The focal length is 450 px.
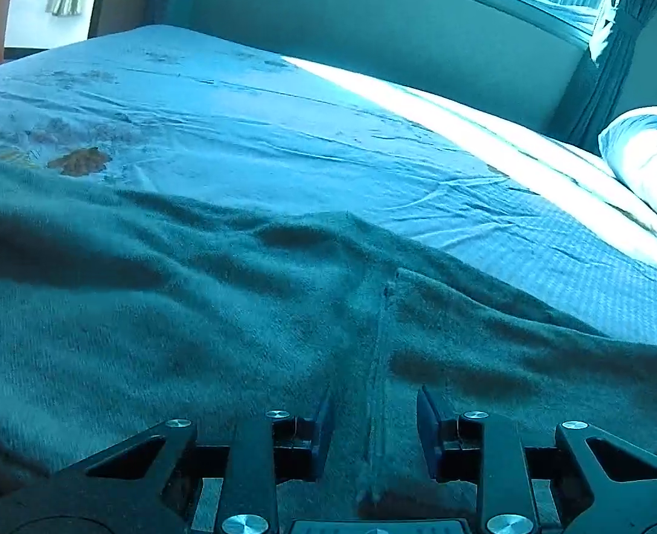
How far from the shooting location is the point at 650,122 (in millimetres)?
910

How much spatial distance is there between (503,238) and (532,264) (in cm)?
4.3

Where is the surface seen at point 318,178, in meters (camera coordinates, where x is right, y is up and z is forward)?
(-0.010, 0.083, 0.418)

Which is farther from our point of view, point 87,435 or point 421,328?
point 421,328

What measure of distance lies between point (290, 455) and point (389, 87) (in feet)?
3.667

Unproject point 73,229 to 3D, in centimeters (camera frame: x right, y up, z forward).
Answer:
(-13.7, 2.1, 21.4)

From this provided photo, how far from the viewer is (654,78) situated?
1.402 meters

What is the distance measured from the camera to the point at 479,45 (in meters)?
1.525

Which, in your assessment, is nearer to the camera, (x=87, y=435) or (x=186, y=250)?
(x=87, y=435)

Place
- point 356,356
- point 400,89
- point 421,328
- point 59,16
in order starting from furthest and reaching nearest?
point 59,16, point 400,89, point 421,328, point 356,356

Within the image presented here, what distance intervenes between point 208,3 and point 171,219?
5.141 feet

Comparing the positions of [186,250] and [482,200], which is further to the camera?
[482,200]

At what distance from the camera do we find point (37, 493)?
6.1cm

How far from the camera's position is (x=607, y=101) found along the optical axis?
4.853 ft

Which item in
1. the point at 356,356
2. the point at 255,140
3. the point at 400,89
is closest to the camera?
the point at 356,356

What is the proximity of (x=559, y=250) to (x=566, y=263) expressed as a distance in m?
0.026

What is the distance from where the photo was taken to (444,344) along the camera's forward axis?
223 millimetres

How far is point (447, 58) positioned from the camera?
1.550 m

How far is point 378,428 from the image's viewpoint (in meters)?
0.173

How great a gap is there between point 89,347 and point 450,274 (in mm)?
217

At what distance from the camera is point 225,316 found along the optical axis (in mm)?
208

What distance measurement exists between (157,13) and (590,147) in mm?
1732

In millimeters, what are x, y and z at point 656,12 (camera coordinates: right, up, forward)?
(1294, 1082, 1262)
